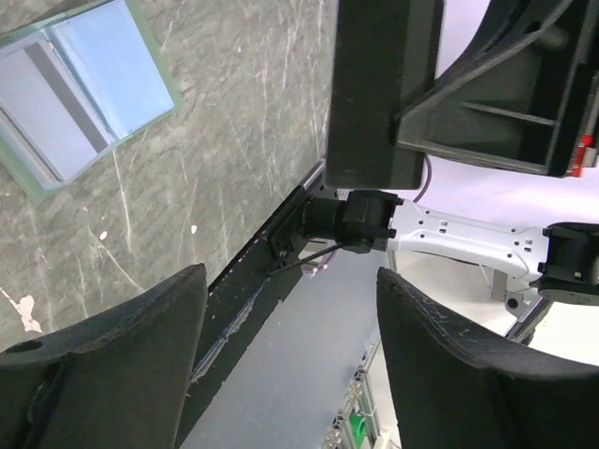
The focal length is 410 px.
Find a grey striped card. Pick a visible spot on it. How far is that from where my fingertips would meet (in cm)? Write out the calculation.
Where the fingertips would meet: at (290, 274), depth: about 14.9 cm
Grey striped card: at (38, 94), depth: about 28.2 cm
Ahead = object depth - fingertip depth = 28.2 - 14.9 = 13.3 cm
Right of the fingertips: about -18.3 cm
Down from the fingertips: about -11.1 cm
Straight-line distance = sqrt(ahead^2 + right^2 + down^2) = sqrt(13.3^2 + (-18.3)^2 + (-11.1)^2) = 25.2 cm
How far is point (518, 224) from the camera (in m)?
0.780
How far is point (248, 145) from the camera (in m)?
0.511
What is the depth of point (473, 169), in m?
0.770
